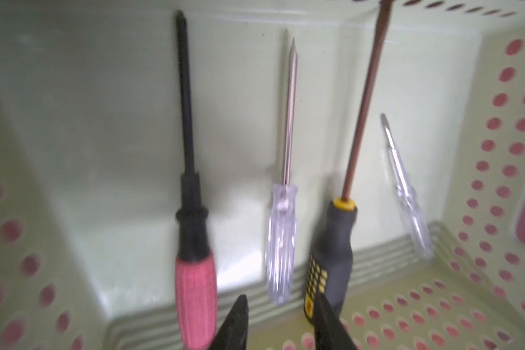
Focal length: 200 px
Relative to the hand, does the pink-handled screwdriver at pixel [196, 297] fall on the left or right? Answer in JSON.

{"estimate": "left"}

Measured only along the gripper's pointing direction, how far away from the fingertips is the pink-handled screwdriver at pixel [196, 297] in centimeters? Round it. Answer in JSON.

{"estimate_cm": 1}

